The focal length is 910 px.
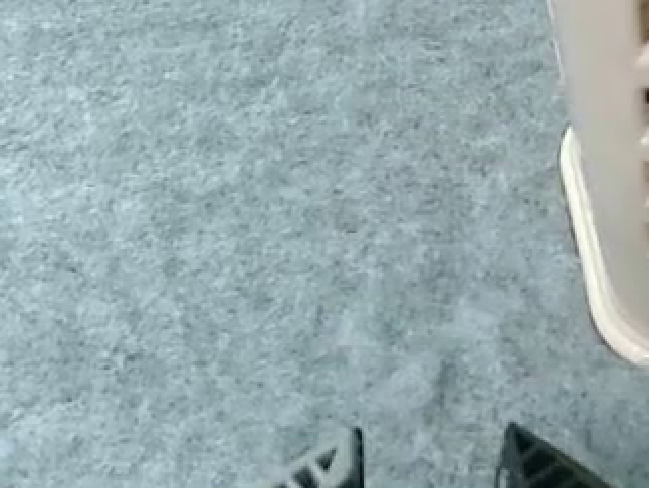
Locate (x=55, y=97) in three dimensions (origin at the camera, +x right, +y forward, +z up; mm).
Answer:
(-75, 272, 41)

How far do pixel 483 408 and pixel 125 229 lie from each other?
0.106 meters

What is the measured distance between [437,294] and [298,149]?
0.057 meters

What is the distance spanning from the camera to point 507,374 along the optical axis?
0.180 m

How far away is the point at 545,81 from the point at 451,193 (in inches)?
1.44

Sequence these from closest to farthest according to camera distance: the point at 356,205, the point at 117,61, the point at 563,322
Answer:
the point at 563,322
the point at 356,205
the point at 117,61

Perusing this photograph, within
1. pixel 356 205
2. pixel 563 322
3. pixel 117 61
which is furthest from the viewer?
pixel 117 61

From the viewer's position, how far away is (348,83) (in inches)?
9.23

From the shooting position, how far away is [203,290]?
0.218m

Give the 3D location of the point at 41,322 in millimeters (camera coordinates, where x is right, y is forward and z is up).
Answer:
(-68, 232, -19)

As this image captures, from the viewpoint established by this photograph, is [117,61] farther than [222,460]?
Yes

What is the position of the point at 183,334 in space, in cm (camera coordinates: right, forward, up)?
(-3.2, 21.4, -2.1)

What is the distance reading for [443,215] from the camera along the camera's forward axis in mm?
204

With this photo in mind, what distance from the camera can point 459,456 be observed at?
17.5 centimetres

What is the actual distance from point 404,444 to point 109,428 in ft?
0.228

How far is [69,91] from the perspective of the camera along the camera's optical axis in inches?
10.67

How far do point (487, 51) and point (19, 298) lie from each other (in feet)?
0.431

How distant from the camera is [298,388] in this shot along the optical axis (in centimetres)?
19.6

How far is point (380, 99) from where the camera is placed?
22.8 centimetres

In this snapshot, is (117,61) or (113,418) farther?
(117,61)

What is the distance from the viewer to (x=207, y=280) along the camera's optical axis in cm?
21.9

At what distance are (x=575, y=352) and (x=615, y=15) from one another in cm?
9.3

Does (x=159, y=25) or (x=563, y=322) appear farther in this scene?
(x=159, y=25)
